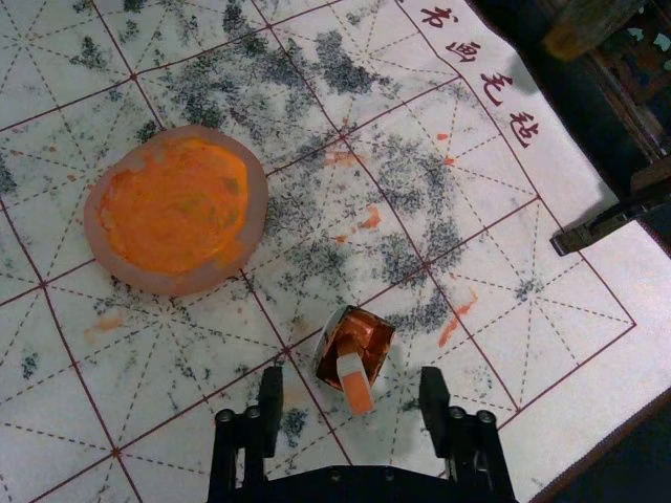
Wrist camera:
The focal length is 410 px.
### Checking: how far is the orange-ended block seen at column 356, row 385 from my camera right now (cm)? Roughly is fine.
17

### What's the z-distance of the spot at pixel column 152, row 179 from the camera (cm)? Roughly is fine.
24

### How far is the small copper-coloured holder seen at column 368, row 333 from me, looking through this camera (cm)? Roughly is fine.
20

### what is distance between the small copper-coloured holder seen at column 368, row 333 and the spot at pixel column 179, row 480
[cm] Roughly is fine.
12

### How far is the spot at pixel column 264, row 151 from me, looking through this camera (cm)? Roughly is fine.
26

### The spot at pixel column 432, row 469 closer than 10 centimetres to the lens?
no

